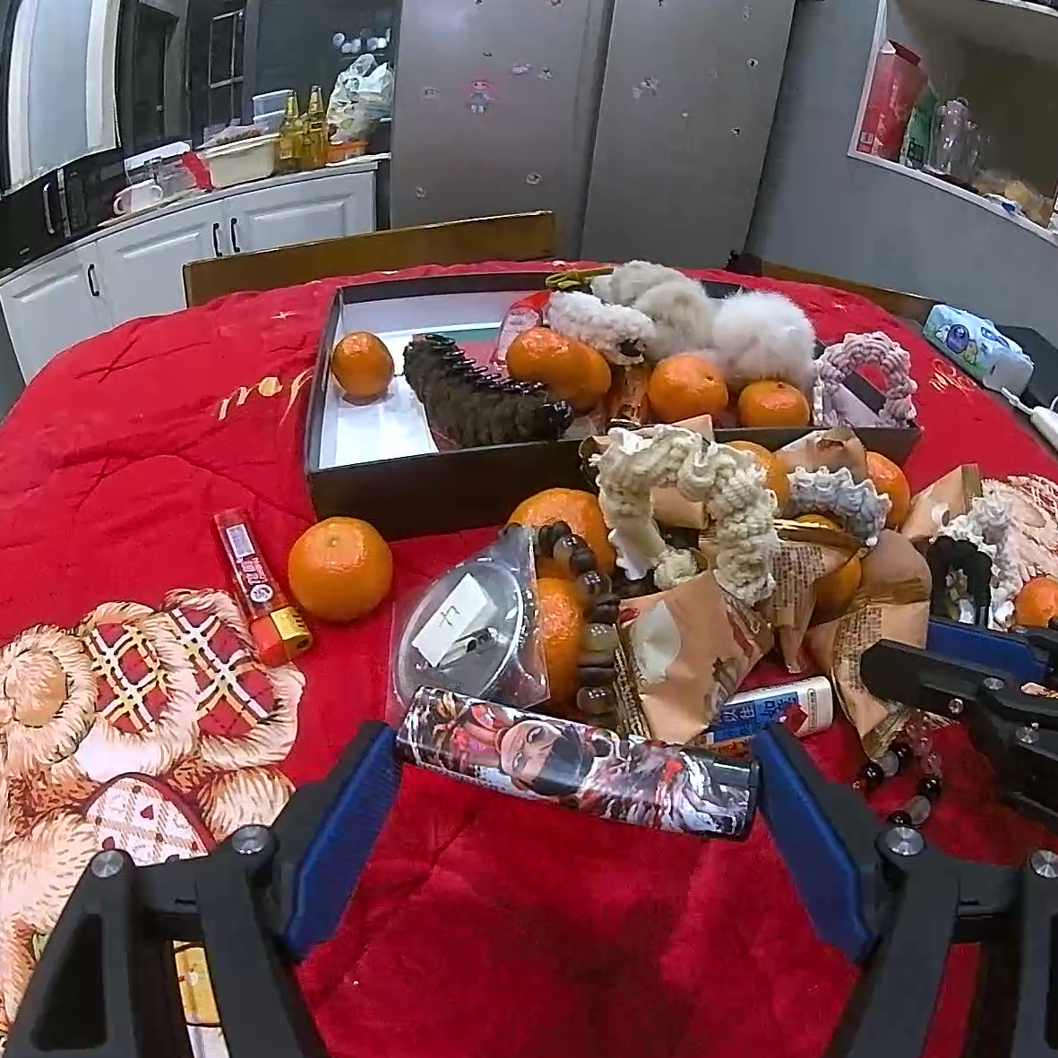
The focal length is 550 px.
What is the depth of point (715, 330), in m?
0.265
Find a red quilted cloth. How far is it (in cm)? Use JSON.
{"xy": [537, 934], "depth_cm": 12.3}
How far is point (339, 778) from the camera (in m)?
0.085
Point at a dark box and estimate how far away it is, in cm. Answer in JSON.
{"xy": [429, 486], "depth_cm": 19.5}
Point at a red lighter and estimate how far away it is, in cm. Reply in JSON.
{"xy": [259, 589], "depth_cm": 17.4}
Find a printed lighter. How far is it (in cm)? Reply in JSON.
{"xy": [578, 766], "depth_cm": 10.6}
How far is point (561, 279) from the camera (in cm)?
29.9
